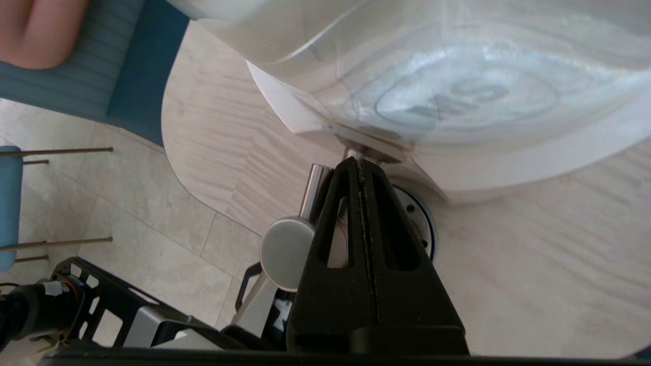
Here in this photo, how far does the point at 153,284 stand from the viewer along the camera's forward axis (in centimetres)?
147.5

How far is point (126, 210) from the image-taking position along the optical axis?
61.84 inches

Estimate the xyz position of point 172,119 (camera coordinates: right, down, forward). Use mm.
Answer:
(-233, -95, 490)

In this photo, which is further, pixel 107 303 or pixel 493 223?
pixel 107 303

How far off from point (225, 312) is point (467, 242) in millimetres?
1214

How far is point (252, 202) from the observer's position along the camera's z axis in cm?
42.7

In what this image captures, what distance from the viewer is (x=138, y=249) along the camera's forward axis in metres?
1.525

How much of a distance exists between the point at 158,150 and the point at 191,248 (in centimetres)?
48.4

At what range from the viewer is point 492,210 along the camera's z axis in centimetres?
32.5

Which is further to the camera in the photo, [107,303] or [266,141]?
[107,303]

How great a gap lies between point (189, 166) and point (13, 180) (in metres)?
1.320

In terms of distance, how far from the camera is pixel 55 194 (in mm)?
1802

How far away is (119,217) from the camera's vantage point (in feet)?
5.207

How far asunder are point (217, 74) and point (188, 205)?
1089mm

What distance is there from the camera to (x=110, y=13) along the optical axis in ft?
3.005

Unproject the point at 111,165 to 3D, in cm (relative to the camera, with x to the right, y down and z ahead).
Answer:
(-108.8, -8.6, 163.2)

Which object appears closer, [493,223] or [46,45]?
[493,223]

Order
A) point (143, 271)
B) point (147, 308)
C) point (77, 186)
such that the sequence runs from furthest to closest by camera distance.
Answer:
point (77, 186) → point (143, 271) → point (147, 308)

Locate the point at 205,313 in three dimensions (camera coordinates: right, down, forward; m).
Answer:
(-0.504, 0.542, 1.347)

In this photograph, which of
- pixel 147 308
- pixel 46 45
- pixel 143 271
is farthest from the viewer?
pixel 143 271

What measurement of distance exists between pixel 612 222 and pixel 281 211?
33.5cm

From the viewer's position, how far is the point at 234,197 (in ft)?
1.439

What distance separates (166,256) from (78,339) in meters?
0.931
